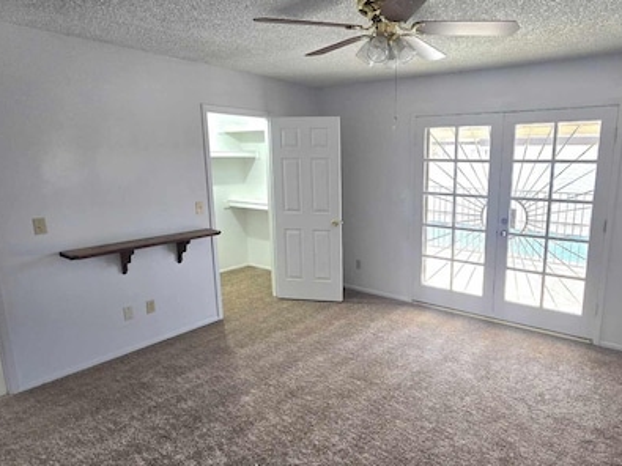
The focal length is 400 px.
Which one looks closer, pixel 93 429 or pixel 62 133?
pixel 93 429

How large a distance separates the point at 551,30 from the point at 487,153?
123cm

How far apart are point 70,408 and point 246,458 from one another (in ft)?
4.18

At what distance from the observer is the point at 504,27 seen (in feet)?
5.49

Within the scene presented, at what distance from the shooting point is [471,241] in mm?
3575

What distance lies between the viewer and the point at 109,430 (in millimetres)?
2479

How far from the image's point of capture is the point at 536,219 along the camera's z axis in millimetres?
3103

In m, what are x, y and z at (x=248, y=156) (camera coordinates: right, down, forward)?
(-0.76, -0.99, 5.41)

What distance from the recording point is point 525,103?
3.03 m

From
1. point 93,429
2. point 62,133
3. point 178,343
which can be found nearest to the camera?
point 93,429

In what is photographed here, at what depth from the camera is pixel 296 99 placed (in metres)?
4.44

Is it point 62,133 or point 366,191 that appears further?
point 366,191

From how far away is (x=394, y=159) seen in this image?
4.01m

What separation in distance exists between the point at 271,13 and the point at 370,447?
240 centimetres

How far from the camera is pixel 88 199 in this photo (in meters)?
3.17

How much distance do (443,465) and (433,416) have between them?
385 millimetres

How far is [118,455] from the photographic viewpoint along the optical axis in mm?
2265

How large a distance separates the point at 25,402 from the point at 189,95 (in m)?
2.44

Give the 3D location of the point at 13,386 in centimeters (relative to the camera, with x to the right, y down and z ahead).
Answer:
(-187, 99, 297)

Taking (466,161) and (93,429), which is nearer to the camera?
(93,429)

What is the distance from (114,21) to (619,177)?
11.6ft

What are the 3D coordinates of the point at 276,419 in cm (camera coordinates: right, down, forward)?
(-18, 109, 241)

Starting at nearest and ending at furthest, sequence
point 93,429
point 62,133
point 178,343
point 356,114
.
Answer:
point 93,429 < point 62,133 < point 178,343 < point 356,114
